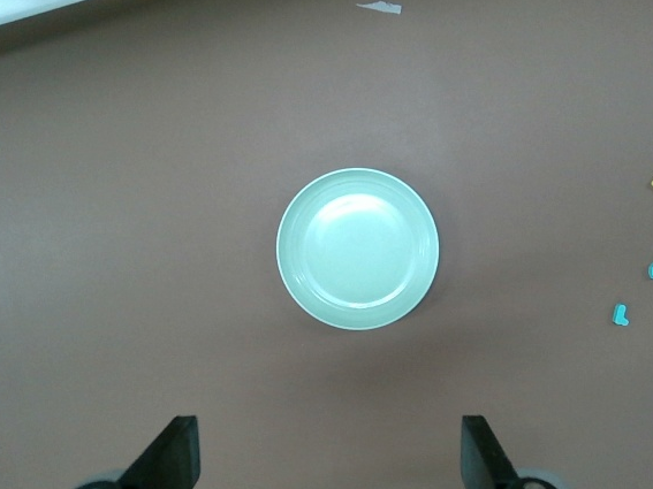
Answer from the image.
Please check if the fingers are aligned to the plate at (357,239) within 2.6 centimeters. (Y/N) N
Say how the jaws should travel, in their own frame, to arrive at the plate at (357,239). right: 0.7 centimeters / up: 4.9 centimeters / forward: 40.2 centimeters
